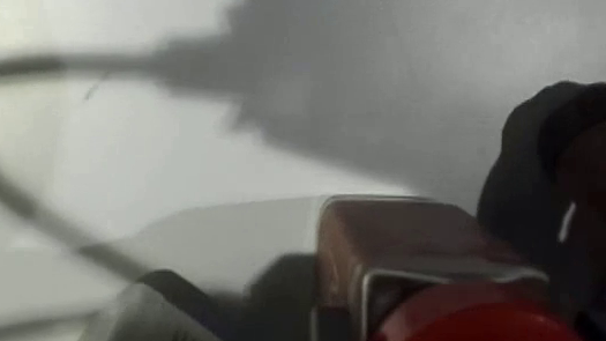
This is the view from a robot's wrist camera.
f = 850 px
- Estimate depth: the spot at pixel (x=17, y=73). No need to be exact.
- 0.23 m.
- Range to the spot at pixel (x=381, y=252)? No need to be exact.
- 0.17 m.
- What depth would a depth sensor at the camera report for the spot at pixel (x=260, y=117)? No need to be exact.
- 0.24 m.
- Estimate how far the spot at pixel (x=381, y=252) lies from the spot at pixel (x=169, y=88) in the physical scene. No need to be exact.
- 0.09 m.
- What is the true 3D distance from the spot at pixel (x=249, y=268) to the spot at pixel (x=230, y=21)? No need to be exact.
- 0.07 m.
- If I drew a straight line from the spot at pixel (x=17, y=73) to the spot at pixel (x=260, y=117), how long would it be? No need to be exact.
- 0.07 m.
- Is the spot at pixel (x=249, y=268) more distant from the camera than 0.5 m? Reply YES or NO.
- NO.
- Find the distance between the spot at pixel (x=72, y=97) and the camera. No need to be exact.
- 0.23 m.
